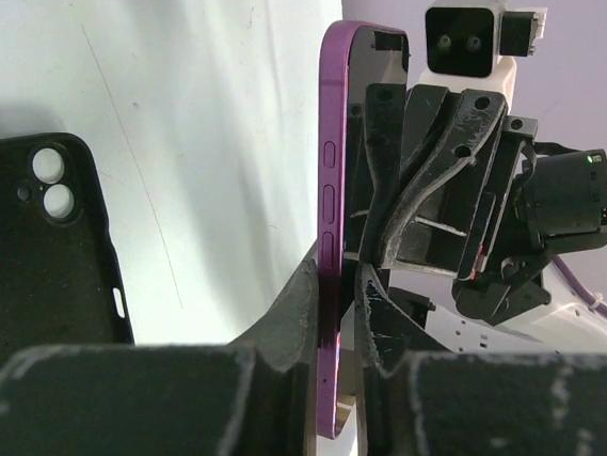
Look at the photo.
### What's the distance from the claw tips to the black phone case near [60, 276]?
(1) 0.07 m
(2) 0.14 m
(2) 0.14 m

